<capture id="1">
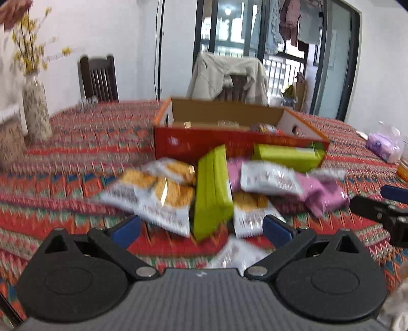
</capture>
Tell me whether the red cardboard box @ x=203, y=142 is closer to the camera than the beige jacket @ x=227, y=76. yes
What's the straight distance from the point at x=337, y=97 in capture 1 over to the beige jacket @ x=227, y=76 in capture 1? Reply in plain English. Somewhere around 85.3 in.
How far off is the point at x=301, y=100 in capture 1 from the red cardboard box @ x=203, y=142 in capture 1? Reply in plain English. Around 160.6 in.
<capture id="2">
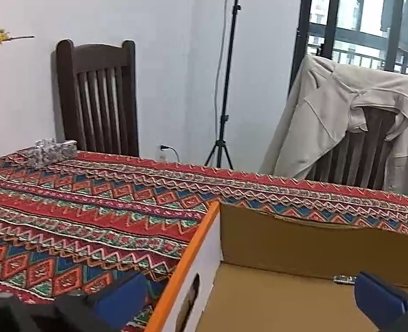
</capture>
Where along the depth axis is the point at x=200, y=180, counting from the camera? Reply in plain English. It's roughly 21.3 in from the lens.
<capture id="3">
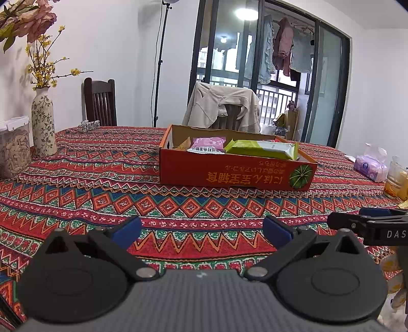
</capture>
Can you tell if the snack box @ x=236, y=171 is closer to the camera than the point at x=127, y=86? yes
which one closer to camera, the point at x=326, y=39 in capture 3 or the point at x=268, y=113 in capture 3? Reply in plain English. Should be the point at x=326, y=39 in capture 3.
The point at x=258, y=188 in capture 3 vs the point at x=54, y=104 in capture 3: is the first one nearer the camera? yes
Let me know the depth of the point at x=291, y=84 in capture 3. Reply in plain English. About 142.3 in from the camera.
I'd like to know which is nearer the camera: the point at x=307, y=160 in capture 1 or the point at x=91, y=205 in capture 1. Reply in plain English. The point at x=91, y=205 in capture 1 is nearer.
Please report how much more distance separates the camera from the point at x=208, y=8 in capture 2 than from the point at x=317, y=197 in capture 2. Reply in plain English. Around 46.2 in, I think.
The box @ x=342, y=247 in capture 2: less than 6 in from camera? no
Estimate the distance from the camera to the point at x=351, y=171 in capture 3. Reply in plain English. Close to 22.3 in.
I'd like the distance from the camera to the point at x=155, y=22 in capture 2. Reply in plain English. Approximately 49.7 in.
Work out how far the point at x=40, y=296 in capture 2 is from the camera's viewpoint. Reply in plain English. That's 10.4 in.
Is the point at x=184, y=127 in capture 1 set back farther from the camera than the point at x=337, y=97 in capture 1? no
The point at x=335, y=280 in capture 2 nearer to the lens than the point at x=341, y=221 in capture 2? yes
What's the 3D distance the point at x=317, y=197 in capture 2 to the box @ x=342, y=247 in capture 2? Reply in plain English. They're about 8.5 in apart.
